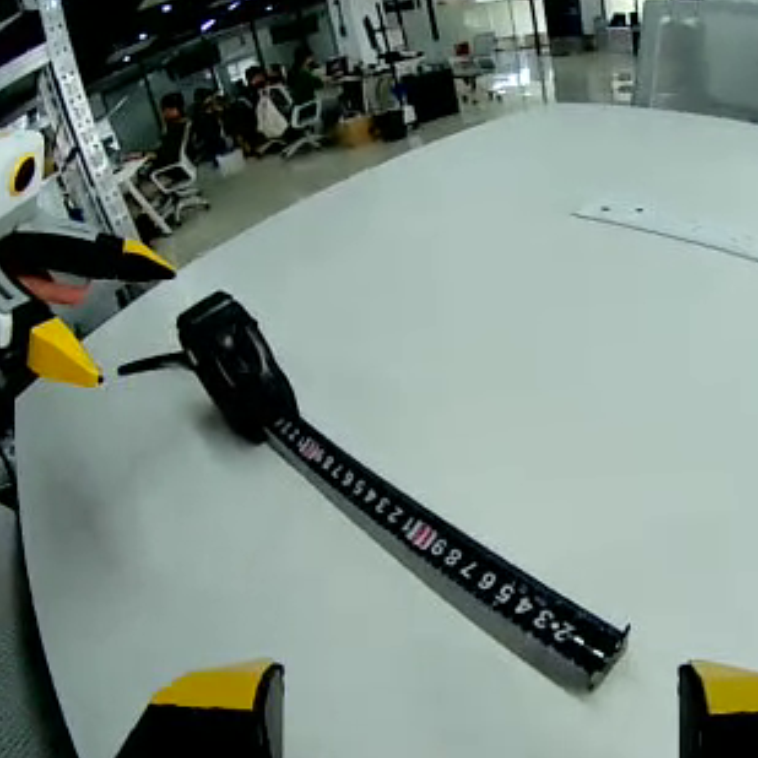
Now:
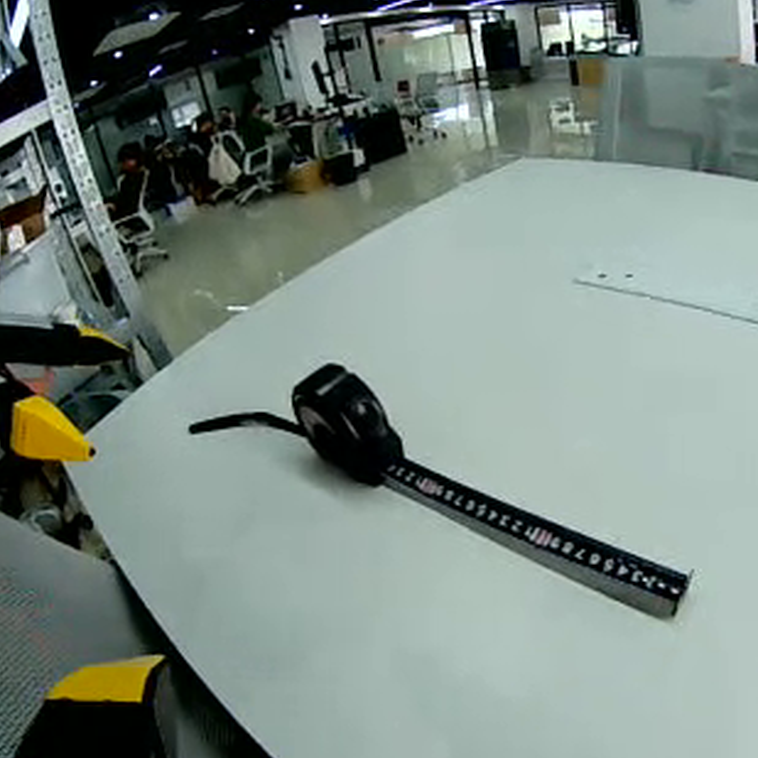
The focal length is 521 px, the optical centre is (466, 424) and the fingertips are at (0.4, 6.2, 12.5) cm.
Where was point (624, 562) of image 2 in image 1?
[528, 594]
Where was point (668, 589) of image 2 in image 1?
[588, 649]
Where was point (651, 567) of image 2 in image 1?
[567, 609]
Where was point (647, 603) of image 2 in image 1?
[552, 665]
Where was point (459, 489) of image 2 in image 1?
[341, 457]
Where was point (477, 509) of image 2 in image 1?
[354, 485]
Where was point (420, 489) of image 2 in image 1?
[300, 452]
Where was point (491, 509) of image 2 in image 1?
[370, 487]
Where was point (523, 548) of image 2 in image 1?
[397, 548]
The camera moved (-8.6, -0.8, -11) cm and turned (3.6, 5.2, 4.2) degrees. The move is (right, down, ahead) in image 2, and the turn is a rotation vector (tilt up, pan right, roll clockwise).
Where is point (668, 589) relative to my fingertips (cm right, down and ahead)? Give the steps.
In image 1: (588, 649)
Lens distortion: too large to triangulate
Depth ~ 28.3 cm
Right of the camera ~ 12.0 cm
Down from the camera ~ 9.9 cm
From the fingertips = (right, down, depth) - fingertips = (12.0, 9.9, 28.3) - (0.4, 6.2, 12.5) = (11.6, 3.7, 15.8) cm
Would the fingertips close on that exact spot? no
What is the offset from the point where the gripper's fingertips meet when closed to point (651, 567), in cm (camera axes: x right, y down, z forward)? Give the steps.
In image 1: (567, 609)
Lens distortion: too large to triangulate
Depth ~ 29.8 cm
Right of the camera ~ 11.4 cm
Down from the camera ~ 8.8 cm
From the fingertips = (right, down, depth) - fingertips = (11.4, 8.8, 29.8) - (0.4, 6.2, 12.5) = (11.0, 2.6, 17.3) cm
Would the fingertips close on that exact spot? no
